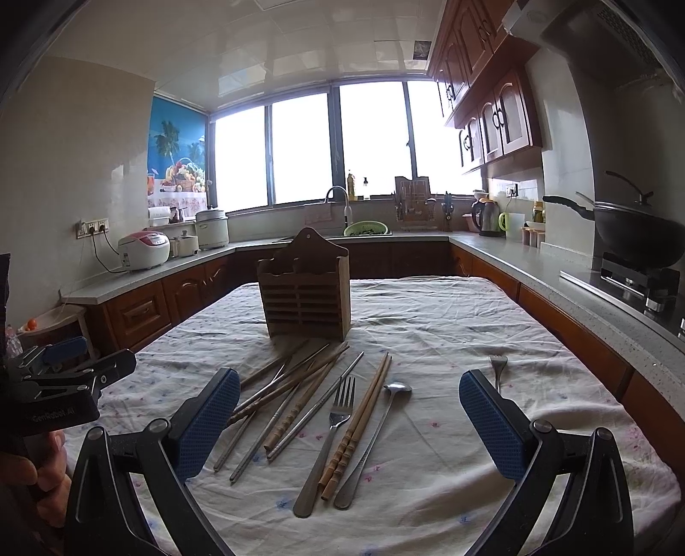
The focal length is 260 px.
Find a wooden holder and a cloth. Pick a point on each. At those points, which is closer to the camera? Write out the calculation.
Wooden holder: pixel (305, 280), depth ~ 42.0 cm
Cloth: pixel (431, 489), depth ~ 15.9 cm
Depths: 15.9 < 42.0
Closer: cloth
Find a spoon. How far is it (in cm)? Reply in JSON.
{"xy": [343, 498], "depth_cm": 16.2}
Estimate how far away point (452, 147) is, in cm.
194.1
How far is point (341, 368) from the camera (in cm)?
35.7
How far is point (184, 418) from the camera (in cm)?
6.5
